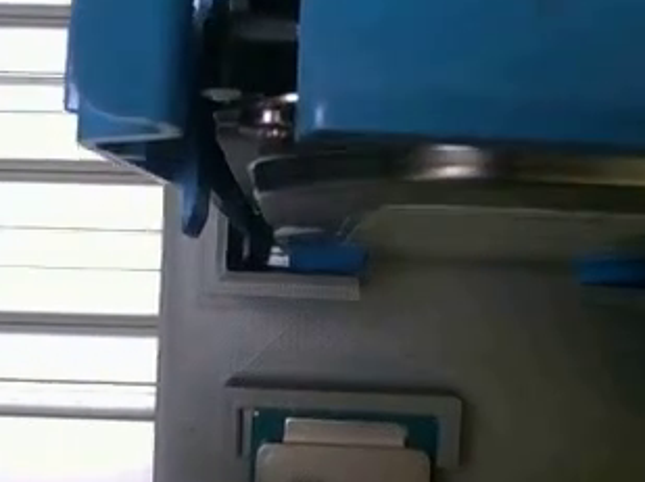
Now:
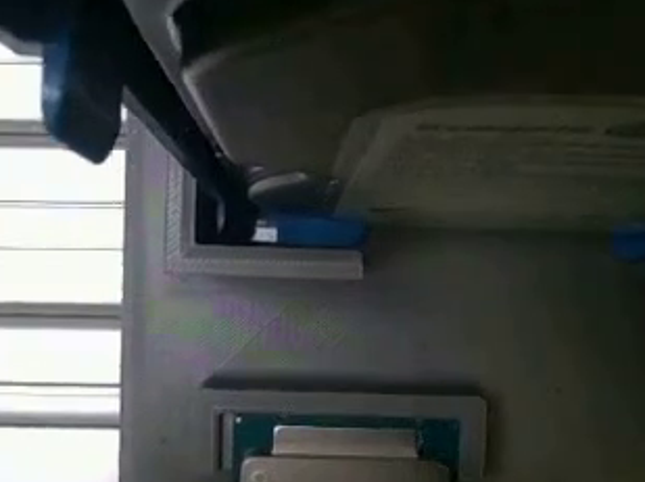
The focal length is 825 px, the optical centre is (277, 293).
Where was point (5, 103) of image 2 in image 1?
[59, 146]
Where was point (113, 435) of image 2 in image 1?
[149, 425]
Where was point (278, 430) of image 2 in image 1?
[288, 422]
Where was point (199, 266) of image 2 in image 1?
[226, 287]
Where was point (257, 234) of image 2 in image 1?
[272, 259]
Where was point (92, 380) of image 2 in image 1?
[133, 379]
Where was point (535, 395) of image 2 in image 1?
[503, 397]
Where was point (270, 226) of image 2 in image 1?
[284, 253]
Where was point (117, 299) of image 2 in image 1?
[155, 311]
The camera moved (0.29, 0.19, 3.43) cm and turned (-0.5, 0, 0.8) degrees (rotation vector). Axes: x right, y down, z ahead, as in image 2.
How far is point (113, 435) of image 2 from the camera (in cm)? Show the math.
Same point in image 1: (149, 425)
Lens distortion: small
Corrected for the turn = (149, 425) rotated by (0.5, 0, -0.8) degrees = (151, 419)
Disparity in x = 151 - 113 = 38 px
Pixels from centre = 151 - 277 = -126 px
Depth = (focal length * move right - pixels from centre * move ahead) / disparity = (825 * 0.29 - (-126) * 3.43) / 38 = (239.25 - (-432.18)) / 38 = 671.43 / 38 = 17.7 cm
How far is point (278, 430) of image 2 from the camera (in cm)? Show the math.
Same point in image 1: (288, 422)
Lens distortion: small
Corrected for the turn = (288, 422) rotated by (0.5, 0, -0.8) degrees = (290, 414)
Disparity in y = 414 - 430 = -16 px
Pixels from centre = 414 - 293 = 121 px
Depth = (focal length * move down - pixels from centre * move ahead) / disparity = (825 * 0.19 - 121 * 3.43) / (-16) = (156.75 - 415.03) / (-16) = -258.28 / (-16) = 16.1 cm
